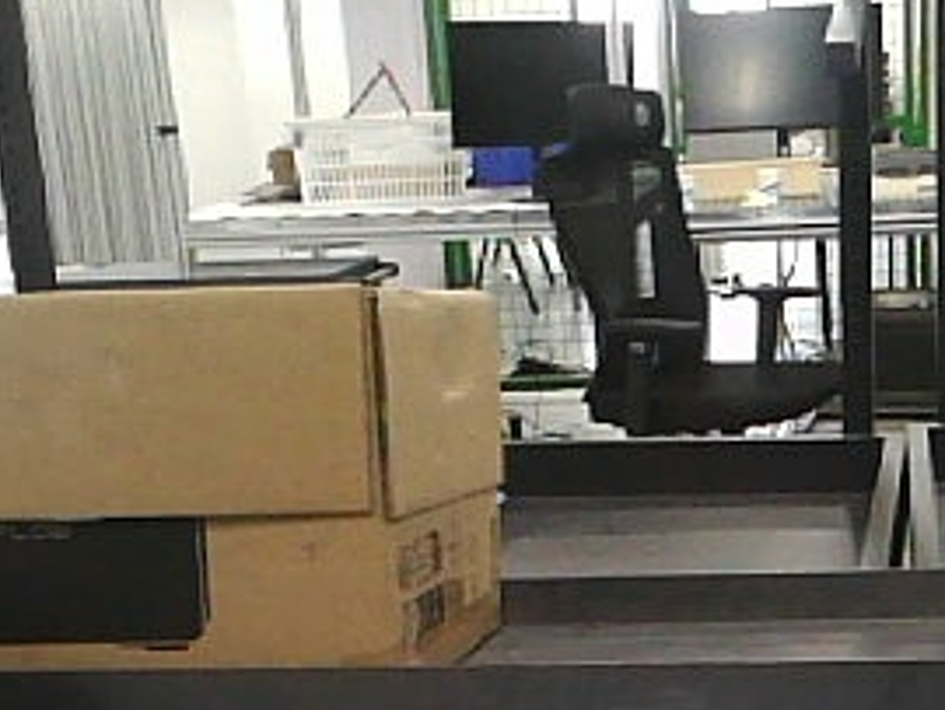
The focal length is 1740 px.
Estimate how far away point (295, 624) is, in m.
1.005
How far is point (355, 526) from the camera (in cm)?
99.2
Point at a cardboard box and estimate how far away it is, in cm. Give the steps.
Position in the image: (78, 480)
Edge pixels: (52, 295), (59, 666)
Size in pixels = sqrt((59 - 52)^2 + (666 - 295)^2) = 371 px
Real size: about 21.5 cm
Distance from the camera = focal length * real size / size in pixels = 1740 * 21.5 / 371 = 100.8 cm
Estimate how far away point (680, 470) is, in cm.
174.7
